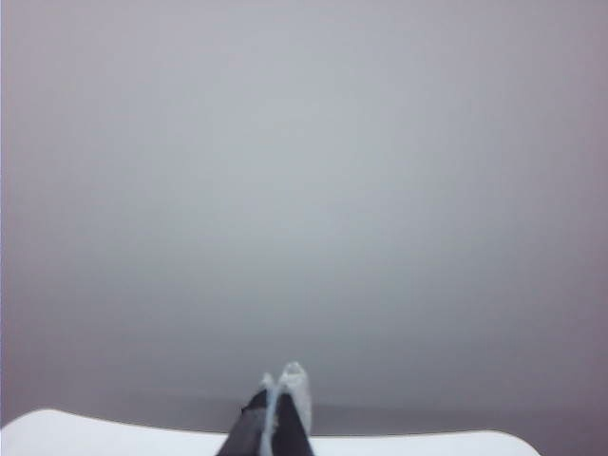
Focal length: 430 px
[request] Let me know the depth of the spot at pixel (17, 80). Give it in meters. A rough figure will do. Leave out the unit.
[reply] 0.90
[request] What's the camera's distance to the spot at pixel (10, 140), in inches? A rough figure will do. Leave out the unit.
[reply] 37
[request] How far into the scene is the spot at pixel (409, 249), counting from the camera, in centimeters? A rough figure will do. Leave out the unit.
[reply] 78
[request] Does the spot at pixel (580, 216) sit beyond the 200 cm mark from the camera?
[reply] Nope
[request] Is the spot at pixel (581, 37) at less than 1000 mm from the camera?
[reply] Yep
